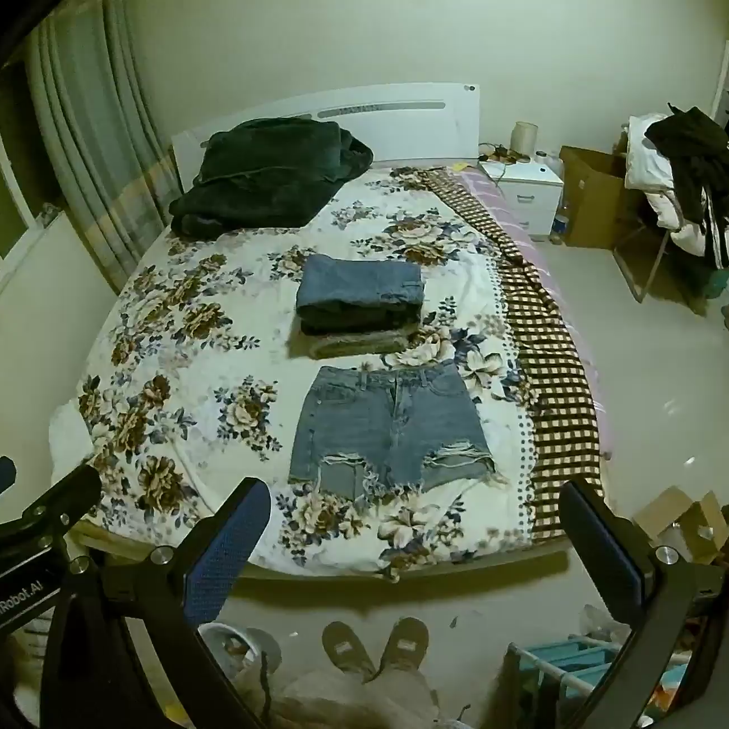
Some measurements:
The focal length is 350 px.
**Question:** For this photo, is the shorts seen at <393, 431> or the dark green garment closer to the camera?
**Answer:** the shorts

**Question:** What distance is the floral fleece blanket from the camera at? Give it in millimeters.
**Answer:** around 913 mm

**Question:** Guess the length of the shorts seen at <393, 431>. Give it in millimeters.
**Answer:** around 460 mm

